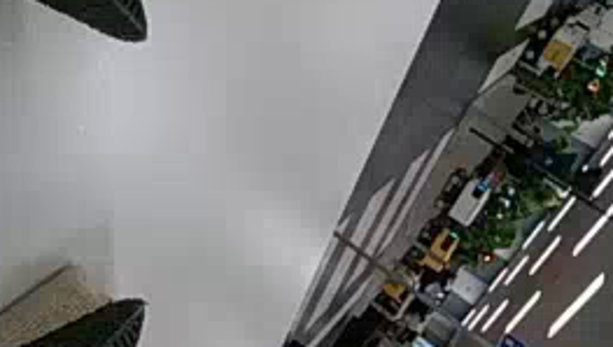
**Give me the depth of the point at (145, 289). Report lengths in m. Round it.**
0.37 m

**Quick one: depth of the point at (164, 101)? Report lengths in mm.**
266 mm

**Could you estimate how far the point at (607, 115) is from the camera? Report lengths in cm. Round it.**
729 cm

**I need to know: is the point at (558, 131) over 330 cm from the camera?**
yes

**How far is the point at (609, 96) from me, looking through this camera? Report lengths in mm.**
7184 mm

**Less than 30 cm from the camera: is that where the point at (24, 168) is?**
yes

